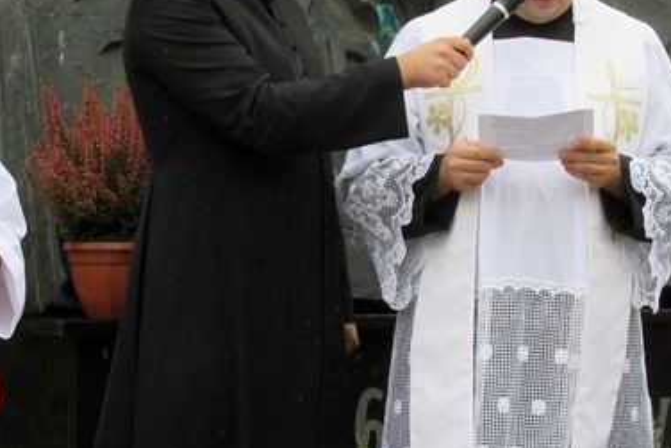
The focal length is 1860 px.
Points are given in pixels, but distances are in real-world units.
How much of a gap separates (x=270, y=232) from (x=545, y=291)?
25.4 inches

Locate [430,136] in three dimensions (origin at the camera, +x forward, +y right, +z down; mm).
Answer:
(4489, 230, -211)

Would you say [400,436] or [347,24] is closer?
[400,436]

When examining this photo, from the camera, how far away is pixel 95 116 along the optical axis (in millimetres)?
5227

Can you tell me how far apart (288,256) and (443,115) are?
0.52 metres

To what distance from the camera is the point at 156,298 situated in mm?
4197

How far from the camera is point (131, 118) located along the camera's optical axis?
17.4 ft

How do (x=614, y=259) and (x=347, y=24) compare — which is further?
(x=347, y=24)

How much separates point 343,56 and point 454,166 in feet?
7.21

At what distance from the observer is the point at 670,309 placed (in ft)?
21.3

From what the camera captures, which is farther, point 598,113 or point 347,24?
point 347,24

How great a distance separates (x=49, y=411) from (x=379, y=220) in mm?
1607

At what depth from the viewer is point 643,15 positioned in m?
7.02

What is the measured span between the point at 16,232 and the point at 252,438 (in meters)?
0.75

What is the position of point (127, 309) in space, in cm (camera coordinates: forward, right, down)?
(427, -47, 20)

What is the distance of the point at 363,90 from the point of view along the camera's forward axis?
4.12 m

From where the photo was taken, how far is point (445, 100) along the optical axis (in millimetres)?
4455

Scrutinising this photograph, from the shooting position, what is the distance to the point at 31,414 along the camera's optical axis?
5.62 meters

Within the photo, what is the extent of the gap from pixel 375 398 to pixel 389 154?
1571mm

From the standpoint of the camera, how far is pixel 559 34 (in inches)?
175

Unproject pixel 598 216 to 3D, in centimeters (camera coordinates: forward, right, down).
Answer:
(429, 61, -2)
